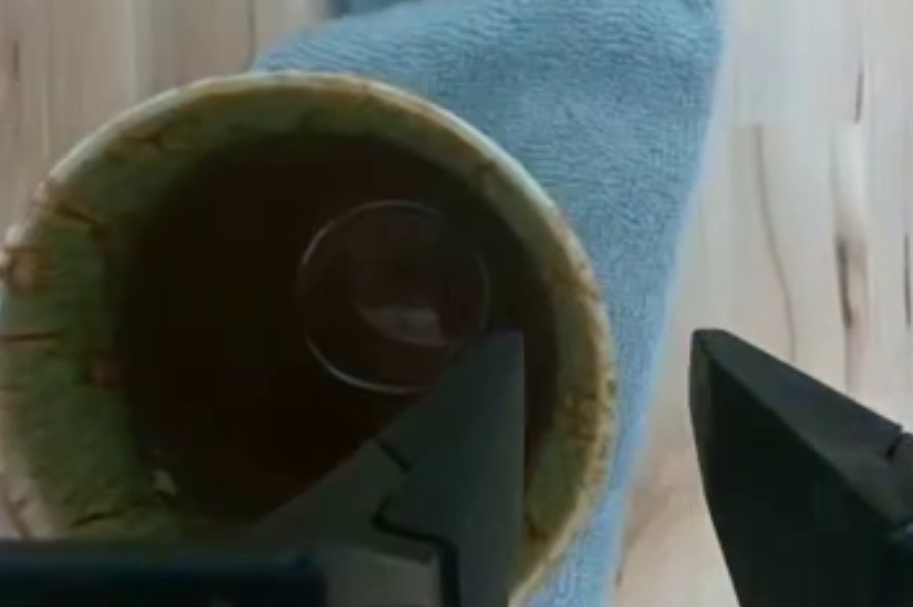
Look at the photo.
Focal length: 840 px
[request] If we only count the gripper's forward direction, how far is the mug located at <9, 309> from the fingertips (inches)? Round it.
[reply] Close to 1 in.
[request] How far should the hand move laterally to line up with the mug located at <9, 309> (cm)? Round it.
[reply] Best guess: 9 cm to the left.
